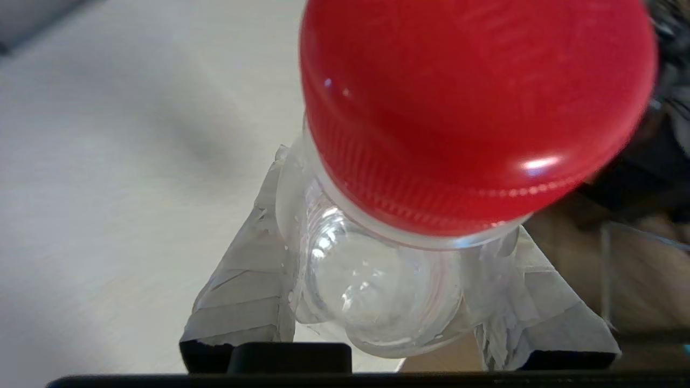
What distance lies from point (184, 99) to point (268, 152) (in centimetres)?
11.3

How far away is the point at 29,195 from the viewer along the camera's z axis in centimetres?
32.0

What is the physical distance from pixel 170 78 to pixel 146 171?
116mm

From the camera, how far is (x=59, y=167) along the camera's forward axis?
1.094ft

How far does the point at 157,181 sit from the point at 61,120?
123mm

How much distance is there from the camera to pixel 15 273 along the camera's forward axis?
0.968 feet

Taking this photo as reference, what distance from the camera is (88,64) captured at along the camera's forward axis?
0.378m

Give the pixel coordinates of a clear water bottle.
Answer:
[377, 293]

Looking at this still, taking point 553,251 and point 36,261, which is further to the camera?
point 553,251

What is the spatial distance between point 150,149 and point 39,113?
0.394 ft

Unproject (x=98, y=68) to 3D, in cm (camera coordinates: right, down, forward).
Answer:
(-27.2, -14.0, 37.8)

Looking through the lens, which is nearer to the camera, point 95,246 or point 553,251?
point 95,246

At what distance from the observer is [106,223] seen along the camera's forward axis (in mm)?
319

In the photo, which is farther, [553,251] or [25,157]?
[553,251]

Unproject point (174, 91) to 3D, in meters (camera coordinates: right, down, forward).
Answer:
(-0.189, -0.115, 0.380)

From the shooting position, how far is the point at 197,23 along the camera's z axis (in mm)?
418

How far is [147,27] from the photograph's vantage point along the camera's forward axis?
0.407 m

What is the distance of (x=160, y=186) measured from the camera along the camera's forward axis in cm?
33.8
